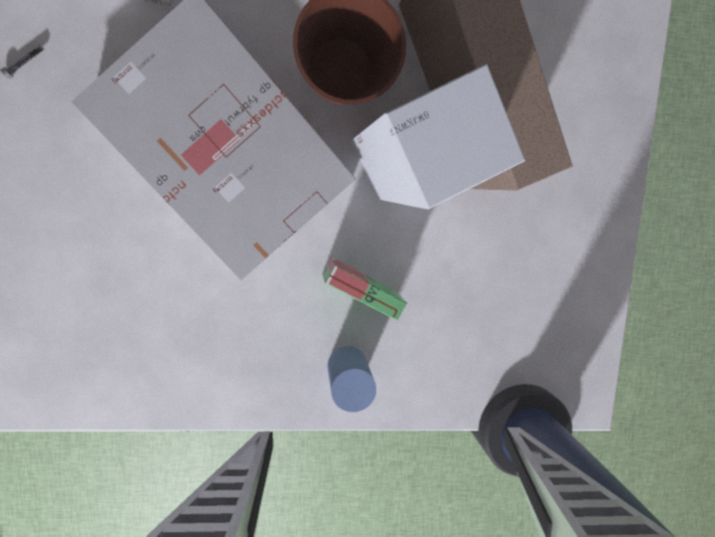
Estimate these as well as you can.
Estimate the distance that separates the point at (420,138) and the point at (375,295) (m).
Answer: 0.179 metres
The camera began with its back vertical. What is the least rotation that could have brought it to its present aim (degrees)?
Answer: 79°
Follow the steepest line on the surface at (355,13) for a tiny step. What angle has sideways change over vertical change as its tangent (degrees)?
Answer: 9°
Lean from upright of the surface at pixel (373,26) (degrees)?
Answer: 9°
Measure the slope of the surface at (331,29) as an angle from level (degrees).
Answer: 81°
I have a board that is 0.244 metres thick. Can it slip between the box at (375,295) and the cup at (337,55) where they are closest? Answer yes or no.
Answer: no
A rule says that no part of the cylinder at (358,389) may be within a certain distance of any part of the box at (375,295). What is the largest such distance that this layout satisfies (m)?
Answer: 0.048 metres
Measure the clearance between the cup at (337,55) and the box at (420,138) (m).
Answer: 0.017 metres
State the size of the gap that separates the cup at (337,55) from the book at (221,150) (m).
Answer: 0.020 metres
